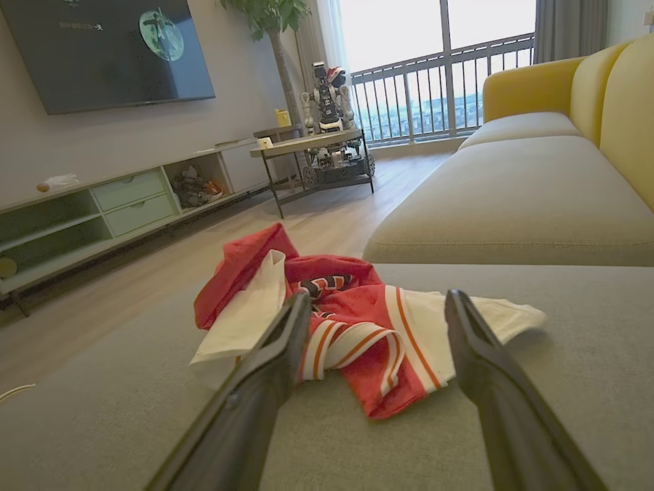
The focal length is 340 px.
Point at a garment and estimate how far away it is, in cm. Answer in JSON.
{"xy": [388, 345], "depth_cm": 28.8}
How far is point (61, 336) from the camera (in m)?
1.23
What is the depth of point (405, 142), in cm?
329.9
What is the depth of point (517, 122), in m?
1.77
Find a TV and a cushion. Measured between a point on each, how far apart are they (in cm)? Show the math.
TV: pixel (110, 50), depth: about 184.5 cm
Cushion: pixel (524, 202), depth: about 69.6 cm
Offset in the image plane: about 205.9 cm
Depth offset = 184.5 - 69.6 = 114.9 cm
Straight-line distance = sqrt(offset in the image plane^2 + depth offset^2) = sqrt(205.9^2 + 114.9^2) = 235.8 cm
